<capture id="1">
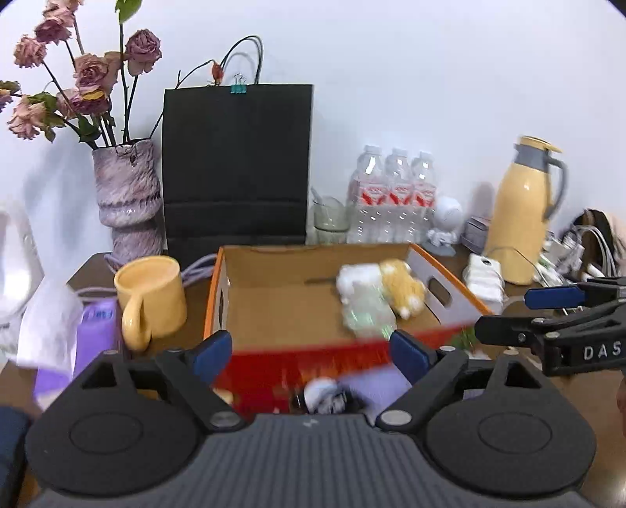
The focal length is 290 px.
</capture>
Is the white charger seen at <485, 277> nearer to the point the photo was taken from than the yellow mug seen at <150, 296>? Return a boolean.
False
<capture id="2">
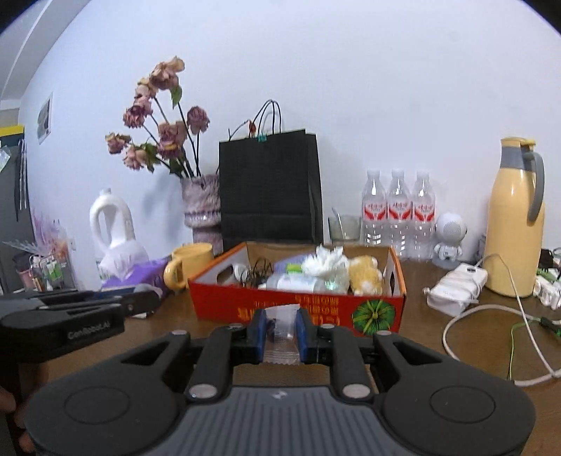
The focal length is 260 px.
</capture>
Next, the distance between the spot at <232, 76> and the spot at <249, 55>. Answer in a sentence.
Taking depth into account, the spot at <232, 76> and the spot at <249, 55> are 9 cm apart.
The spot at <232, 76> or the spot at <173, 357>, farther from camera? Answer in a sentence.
Checking the spot at <232, 76> against the spot at <173, 357>, the farther from the camera turns out to be the spot at <232, 76>.
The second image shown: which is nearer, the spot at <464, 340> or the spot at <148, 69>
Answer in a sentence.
Weighing the spot at <464, 340> against the spot at <148, 69> for camera distance, the nearer is the spot at <464, 340>.
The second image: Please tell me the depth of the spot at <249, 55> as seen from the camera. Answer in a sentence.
Along the camera's viewing axis, the spot at <249, 55> is 62 cm out.
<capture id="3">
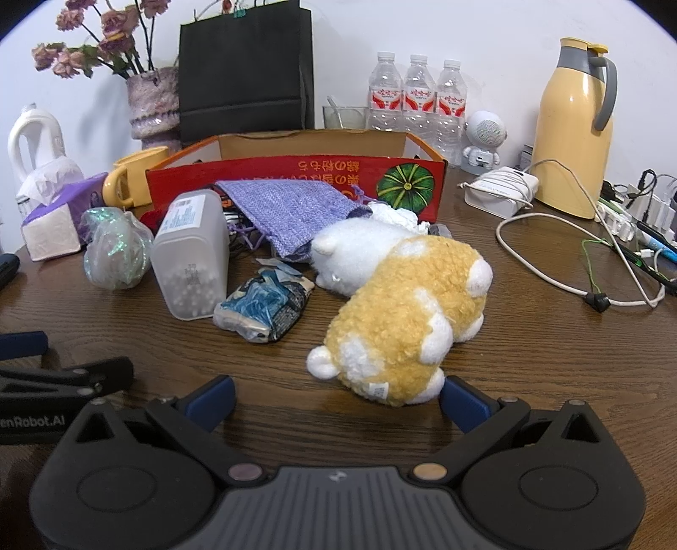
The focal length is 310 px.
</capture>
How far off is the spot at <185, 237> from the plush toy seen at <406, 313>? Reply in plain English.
Straight-line distance, the plush toy seen at <406, 313> to the spot at <185, 237>: 13 cm.
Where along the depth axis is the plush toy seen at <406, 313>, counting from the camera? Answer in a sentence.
The camera is separated from the plush toy seen at <406, 313> by 12 cm.
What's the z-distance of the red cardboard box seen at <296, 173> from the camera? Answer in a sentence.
The camera's distance to the red cardboard box seen at <296, 173> comes out to 29 cm.
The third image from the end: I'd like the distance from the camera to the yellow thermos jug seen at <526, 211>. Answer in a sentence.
The yellow thermos jug seen at <526, 211> appears at a camera distance of 47 cm.
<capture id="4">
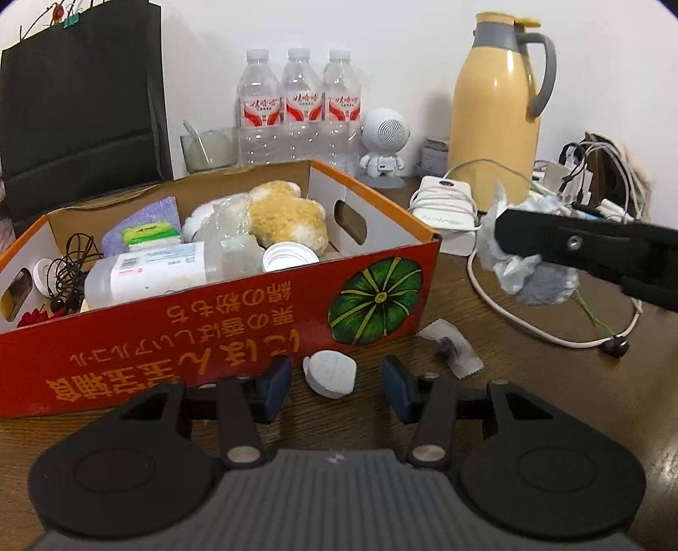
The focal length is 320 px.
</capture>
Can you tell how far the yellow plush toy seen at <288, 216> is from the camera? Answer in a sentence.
The z-distance from the camera to the yellow plush toy seen at <288, 216> is 26 cm.
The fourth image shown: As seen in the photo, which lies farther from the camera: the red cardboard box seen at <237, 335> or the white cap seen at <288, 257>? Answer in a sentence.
Of the pair the red cardboard box seen at <237, 335> and the white cap seen at <288, 257>, the one farther out is the white cap.
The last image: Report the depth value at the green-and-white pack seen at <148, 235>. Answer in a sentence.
The image puts the green-and-white pack seen at <148, 235> at a depth of 23 cm.
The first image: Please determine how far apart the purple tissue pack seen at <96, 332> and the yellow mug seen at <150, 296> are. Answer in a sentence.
The vector from the purple tissue pack seen at <96, 332> to the yellow mug seen at <150, 296> has a length of 9 cm.
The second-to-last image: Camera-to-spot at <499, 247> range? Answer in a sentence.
Seen from the camera, the spot at <499, 247> lies at a depth of 29 cm.
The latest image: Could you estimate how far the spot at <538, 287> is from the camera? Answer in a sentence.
Relative to the camera, the spot at <538, 287> sits at a depth of 11 cm.
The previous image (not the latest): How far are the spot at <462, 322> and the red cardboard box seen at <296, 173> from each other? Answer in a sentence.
The straight-line distance between the spot at <462, 322> and the red cardboard box seen at <296, 173> is 22 cm.
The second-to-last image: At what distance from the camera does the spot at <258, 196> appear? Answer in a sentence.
The estimated depth of the spot at <258, 196> from the camera is 24 cm.
